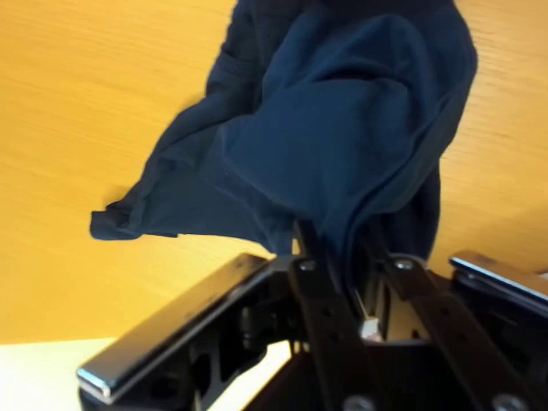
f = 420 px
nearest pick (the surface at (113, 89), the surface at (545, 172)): The surface at (545, 172)
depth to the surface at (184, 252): 0.48 meters
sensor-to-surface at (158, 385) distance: 0.09 meters
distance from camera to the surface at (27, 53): 0.43 meters
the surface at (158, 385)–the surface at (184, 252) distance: 0.40 meters
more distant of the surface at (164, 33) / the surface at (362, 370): The surface at (164, 33)
